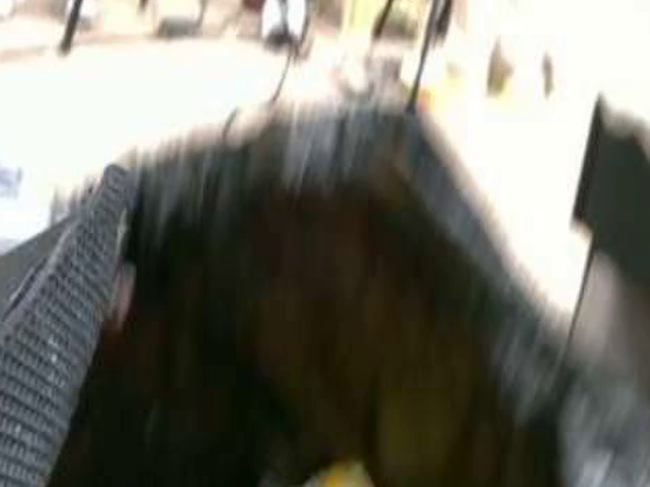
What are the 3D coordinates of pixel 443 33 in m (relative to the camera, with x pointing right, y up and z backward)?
(0.356, 0.472, -1.989)

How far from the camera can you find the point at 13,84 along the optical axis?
160.8 centimetres

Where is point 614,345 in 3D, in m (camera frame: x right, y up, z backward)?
(0.355, -0.094, -0.804)

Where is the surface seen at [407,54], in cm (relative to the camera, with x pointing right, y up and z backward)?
(28.9, 49.3, -231.7)

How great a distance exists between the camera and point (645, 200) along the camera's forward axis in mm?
702

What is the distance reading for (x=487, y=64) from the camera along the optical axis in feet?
6.513

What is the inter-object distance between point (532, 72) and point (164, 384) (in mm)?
2033

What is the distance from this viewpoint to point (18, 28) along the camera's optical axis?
76.80 inches

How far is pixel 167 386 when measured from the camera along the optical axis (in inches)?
10.68

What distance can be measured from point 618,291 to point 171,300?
26.26 inches

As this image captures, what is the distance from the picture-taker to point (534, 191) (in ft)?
4.932

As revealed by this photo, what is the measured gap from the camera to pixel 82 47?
6.280ft

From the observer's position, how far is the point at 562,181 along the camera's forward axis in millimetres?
1590

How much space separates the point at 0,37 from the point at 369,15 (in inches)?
46.85

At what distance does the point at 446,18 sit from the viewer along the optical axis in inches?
77.92
